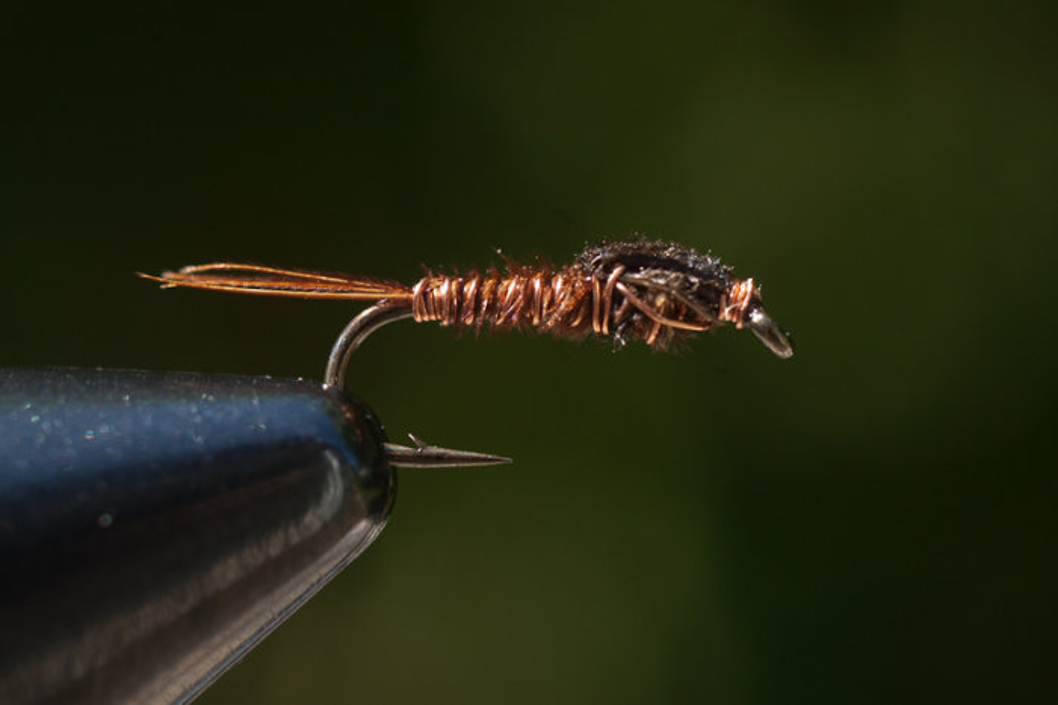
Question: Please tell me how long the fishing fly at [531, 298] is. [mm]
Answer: 15 mm.

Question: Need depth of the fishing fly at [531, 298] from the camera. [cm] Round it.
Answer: 4 cm.

